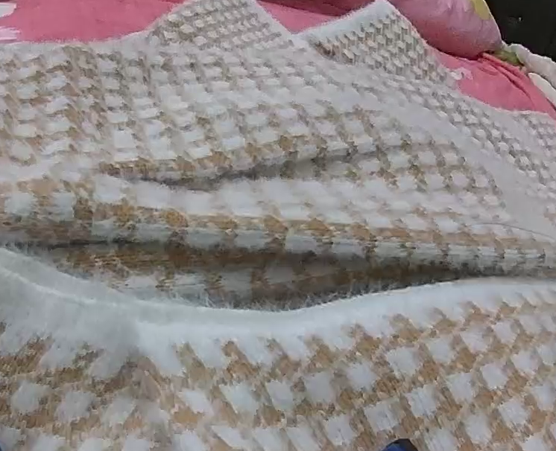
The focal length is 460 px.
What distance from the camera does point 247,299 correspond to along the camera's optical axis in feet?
0.610

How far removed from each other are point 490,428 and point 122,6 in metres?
0.533

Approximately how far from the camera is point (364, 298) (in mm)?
194

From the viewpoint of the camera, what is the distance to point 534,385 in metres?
0.167

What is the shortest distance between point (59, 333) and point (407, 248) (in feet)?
0.489

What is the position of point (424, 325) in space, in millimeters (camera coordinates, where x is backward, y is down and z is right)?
(-183, 39, 62)

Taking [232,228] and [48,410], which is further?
[232,228]

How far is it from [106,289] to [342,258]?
0.099 m

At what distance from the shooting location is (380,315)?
0.185m

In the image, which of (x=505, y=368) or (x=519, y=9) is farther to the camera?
(x=519, y=9)

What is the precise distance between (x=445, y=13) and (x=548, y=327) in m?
0.731

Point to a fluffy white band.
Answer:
(260, 326)

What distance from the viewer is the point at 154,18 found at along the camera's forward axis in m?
0.455

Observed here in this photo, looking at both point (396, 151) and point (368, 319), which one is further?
point (396, 151)

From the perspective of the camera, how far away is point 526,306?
0.666 ft

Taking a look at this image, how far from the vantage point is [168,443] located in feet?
0.445

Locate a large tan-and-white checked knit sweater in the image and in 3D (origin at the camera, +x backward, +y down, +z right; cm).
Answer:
[223,237], at (-18.2, 0.5, -2.2)

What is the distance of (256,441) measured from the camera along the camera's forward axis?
0.451 ft

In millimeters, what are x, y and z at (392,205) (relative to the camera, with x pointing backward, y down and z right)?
(-221, -11, 56)
